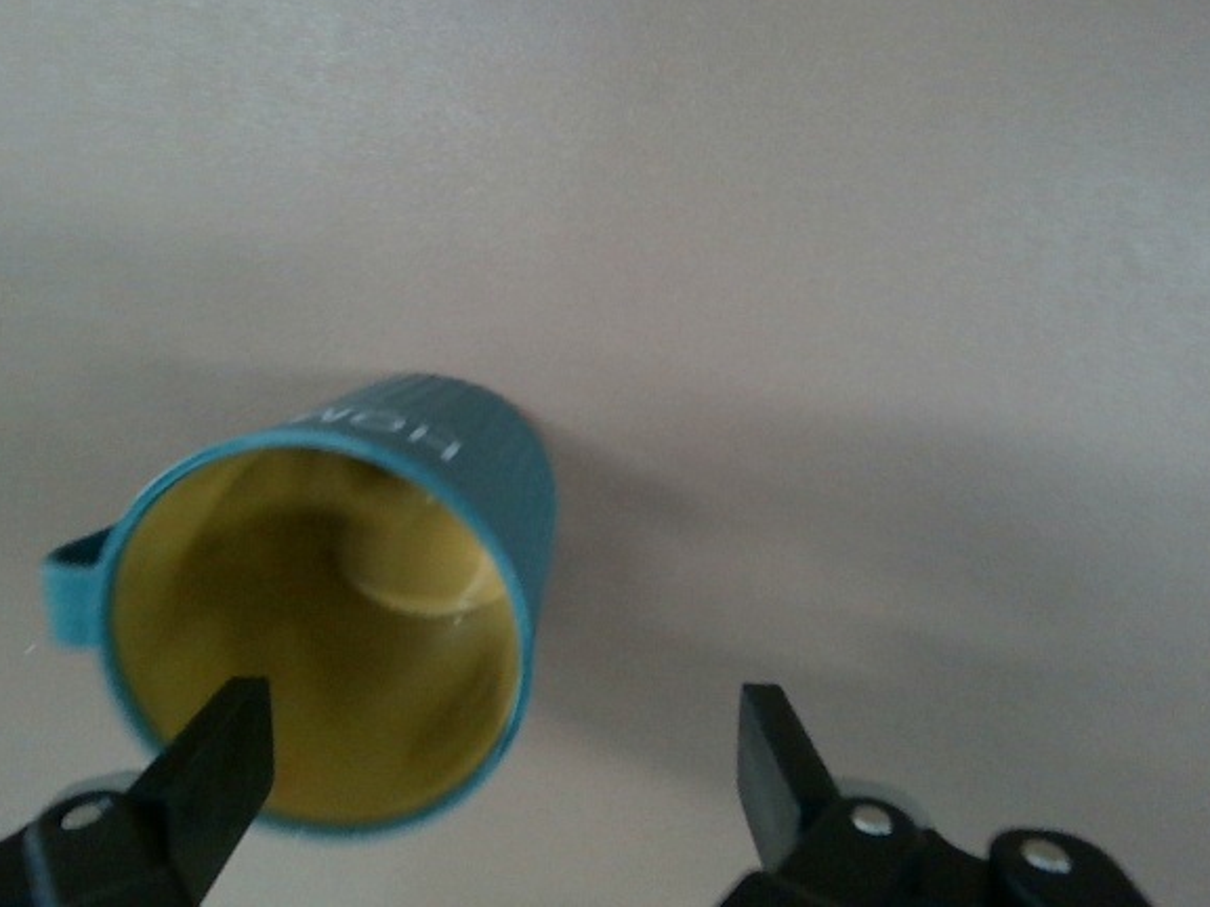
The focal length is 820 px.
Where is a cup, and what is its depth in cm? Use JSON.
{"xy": [353, 551], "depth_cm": 24.6}
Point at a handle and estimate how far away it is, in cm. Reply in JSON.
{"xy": [72, 580], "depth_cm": 17.6}
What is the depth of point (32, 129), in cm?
23.5
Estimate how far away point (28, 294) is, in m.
0.244
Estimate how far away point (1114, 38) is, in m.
0.210
